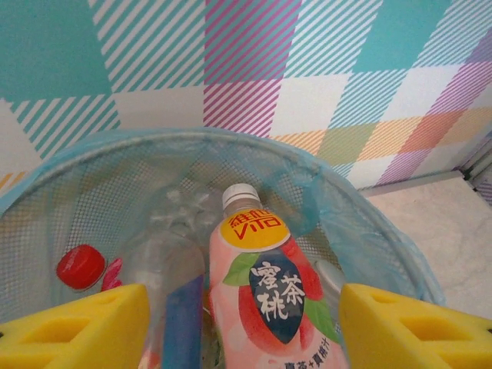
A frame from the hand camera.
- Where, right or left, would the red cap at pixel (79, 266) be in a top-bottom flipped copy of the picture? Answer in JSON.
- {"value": "left"}
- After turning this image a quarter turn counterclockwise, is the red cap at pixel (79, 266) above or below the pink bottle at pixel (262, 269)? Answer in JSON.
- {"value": "below"}
